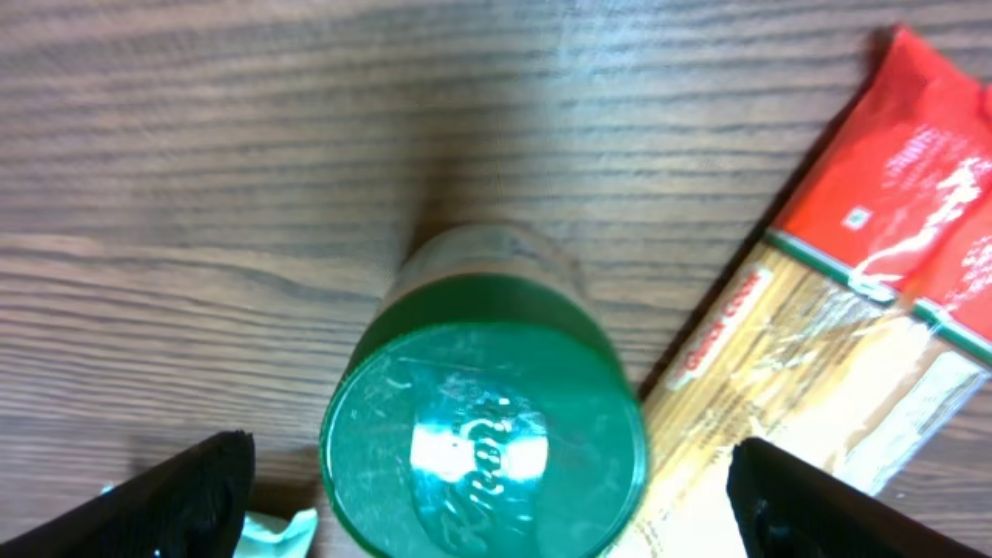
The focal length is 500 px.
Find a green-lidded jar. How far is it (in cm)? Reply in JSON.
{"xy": [484, 454], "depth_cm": 9.5}
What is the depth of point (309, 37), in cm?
15.2
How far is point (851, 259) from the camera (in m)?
0.14
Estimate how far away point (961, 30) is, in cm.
15.1
